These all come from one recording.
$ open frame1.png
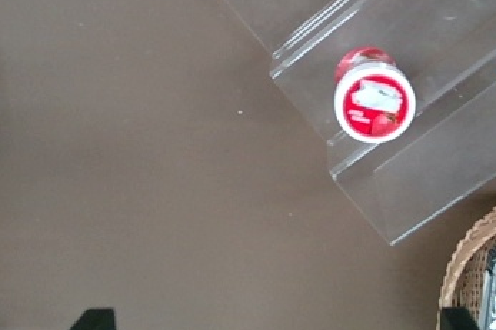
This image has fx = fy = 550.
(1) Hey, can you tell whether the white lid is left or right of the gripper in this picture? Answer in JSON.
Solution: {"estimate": "right"}
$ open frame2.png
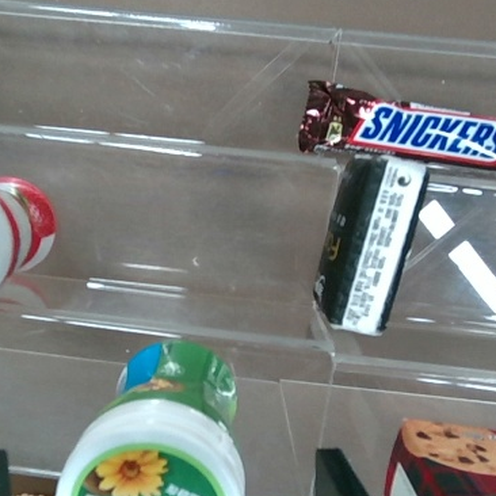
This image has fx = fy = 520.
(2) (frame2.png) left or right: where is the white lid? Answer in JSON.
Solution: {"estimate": "left"}
